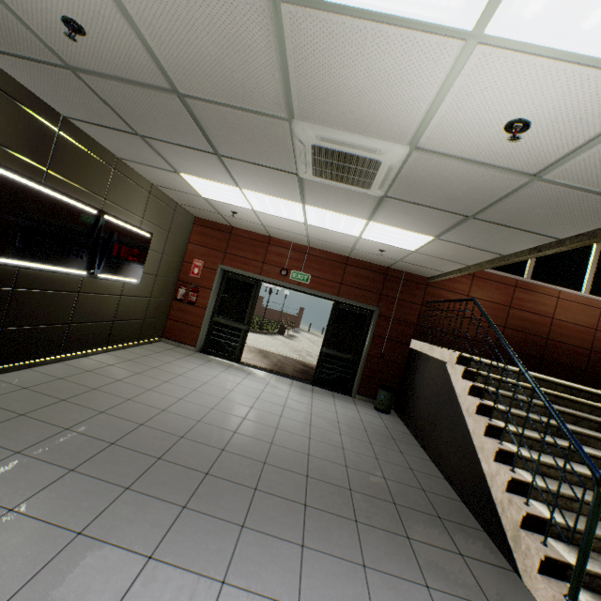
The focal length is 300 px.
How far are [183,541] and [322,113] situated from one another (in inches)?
130

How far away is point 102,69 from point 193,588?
12.7 feet

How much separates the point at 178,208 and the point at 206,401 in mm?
4420

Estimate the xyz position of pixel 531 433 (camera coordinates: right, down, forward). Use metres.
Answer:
(2.91, 1.67, 3.78)

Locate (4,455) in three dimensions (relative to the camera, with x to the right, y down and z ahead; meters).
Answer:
(-2.43, 1.27, 2.46)

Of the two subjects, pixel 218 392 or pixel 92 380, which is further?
pixel 218 392

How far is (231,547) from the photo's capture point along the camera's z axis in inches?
86.1

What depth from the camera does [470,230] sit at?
3742mm

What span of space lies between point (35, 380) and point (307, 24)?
15.8 ft

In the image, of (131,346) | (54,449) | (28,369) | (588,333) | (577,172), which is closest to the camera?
(577,172)

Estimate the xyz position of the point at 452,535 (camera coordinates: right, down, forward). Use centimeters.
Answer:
(153, 237, 303)

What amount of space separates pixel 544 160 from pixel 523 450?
3.25 metres

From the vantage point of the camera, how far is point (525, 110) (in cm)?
176

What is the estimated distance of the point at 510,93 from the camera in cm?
168

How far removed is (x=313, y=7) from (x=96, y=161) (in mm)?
4136

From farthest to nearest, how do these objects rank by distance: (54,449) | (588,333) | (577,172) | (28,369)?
(588,333), (28,369), (54,449), (577,172)

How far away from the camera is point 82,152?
406 centimetres

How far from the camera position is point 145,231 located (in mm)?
5750

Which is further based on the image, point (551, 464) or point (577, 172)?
point (551, 464)

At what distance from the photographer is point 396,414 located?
22.6 ft

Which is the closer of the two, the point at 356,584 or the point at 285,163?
the point at 356,584

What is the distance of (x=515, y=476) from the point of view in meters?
3.15

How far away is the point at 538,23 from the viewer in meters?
1.30
